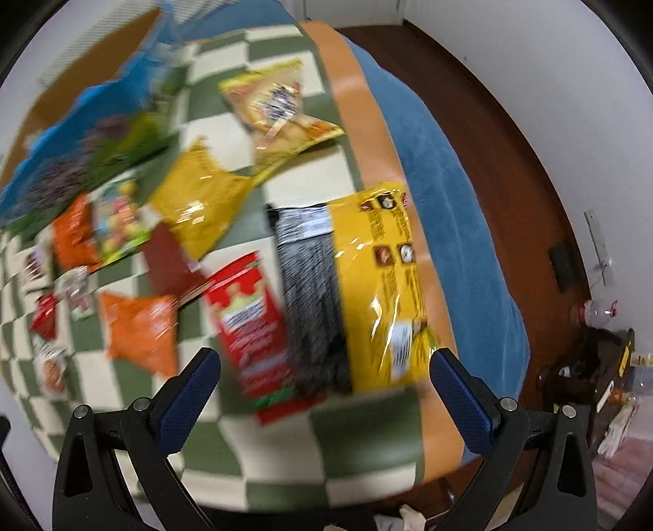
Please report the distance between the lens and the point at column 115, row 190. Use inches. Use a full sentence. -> The depth at the point at column 115, row 190 is 8.7 inches.
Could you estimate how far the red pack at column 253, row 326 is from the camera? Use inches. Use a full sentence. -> From where the picture was taken, the red pack at column 253, row 326 is about 7.8 inches away.
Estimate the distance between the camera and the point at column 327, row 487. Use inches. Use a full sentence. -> The depth of the point at column 327, row 487 is 6.9 inches.
